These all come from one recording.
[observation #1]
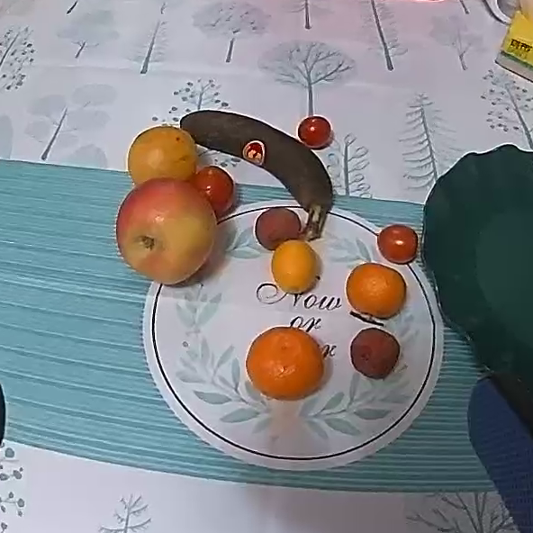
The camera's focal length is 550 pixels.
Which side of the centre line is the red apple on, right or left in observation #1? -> left
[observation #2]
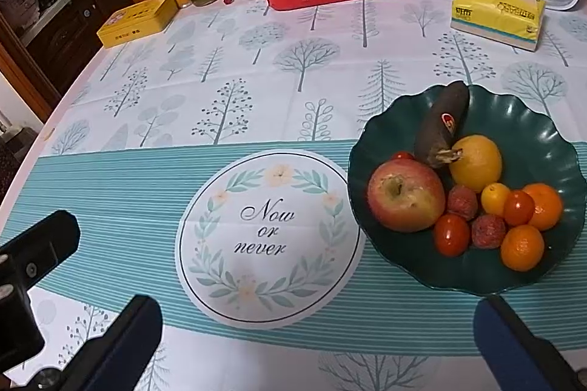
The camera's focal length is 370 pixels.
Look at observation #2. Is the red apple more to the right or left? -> right
